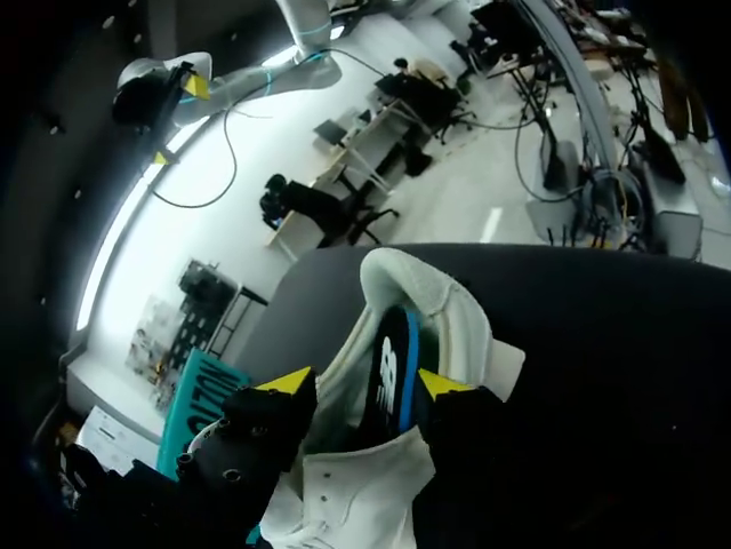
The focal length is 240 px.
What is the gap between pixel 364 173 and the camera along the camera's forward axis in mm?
3126

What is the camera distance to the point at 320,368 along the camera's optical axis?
12.36 inches

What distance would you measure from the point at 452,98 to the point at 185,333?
15.368 feet

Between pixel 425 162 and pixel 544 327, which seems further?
pixel 425 162

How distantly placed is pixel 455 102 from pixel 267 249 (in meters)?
3.459

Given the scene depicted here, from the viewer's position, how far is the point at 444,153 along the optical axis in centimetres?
233.2

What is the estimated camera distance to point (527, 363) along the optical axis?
13.2cm

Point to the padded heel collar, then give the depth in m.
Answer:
(425, 289), 0.115 m

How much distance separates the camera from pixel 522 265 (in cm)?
17.8

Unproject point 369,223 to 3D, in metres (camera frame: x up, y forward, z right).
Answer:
(0.549, 2.272, 0.028)

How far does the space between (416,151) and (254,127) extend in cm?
216.7

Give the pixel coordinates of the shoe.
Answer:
(342, 492)

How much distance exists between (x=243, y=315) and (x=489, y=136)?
11.346 feet

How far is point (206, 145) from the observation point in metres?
2.265

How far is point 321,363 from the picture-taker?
0.321 metres

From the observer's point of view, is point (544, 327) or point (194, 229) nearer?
point (544, 327)

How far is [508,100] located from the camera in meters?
1.955

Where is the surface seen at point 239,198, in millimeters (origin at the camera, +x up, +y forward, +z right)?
(1024, 2577, -1582)

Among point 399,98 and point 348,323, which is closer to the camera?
point 348,323
